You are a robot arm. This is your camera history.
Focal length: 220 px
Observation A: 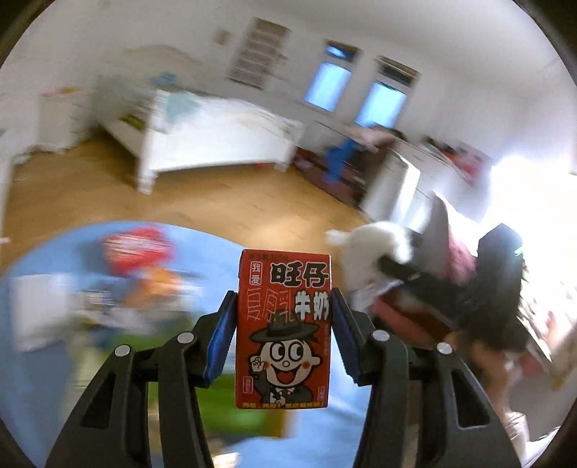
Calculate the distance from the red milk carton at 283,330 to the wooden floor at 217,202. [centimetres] 160
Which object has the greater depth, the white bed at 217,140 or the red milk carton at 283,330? white bed
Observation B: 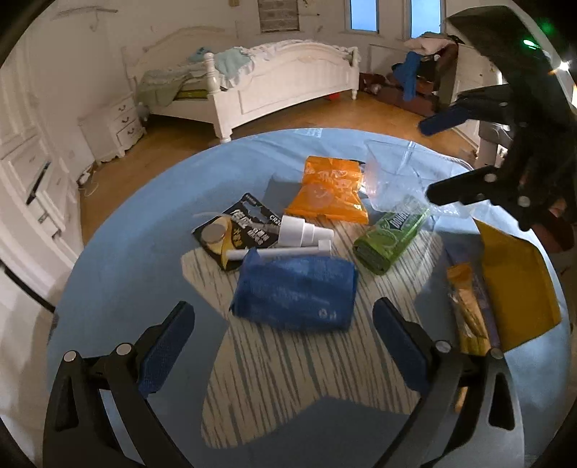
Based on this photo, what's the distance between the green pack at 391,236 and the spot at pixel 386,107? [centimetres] 271
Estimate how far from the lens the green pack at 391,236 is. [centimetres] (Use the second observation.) 14
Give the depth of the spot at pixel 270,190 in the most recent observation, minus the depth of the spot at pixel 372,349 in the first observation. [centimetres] 14
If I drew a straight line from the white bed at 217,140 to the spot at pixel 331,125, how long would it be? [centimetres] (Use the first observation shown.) 229
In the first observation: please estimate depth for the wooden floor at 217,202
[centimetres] 158
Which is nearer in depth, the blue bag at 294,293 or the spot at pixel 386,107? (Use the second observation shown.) blue bag at 294,293
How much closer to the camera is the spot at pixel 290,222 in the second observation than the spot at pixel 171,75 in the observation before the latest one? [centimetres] 214
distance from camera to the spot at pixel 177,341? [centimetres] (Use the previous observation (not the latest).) 7
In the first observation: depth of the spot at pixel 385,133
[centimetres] 227
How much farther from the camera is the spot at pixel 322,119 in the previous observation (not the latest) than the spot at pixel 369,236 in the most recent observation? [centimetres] 306
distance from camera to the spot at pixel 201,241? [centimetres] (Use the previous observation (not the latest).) 35
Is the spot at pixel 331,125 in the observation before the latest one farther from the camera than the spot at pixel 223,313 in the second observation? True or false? True
